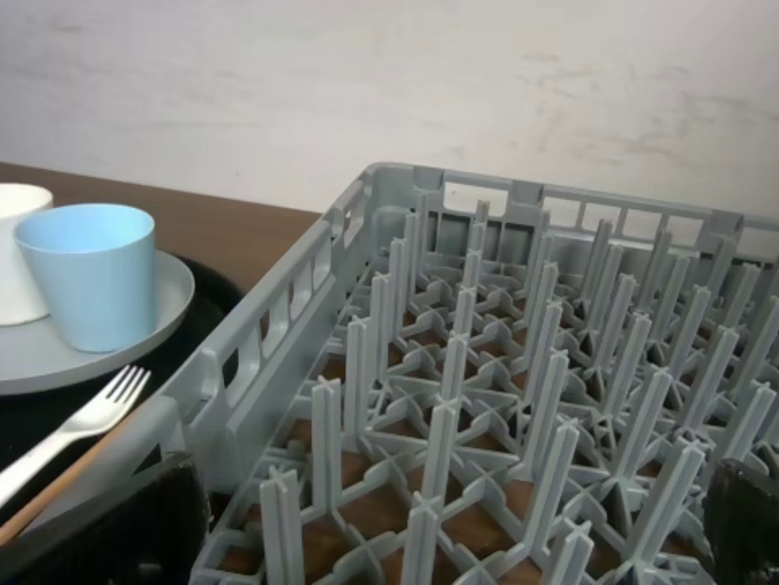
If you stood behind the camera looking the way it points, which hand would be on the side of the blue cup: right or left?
left
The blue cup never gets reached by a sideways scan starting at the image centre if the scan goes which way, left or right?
right
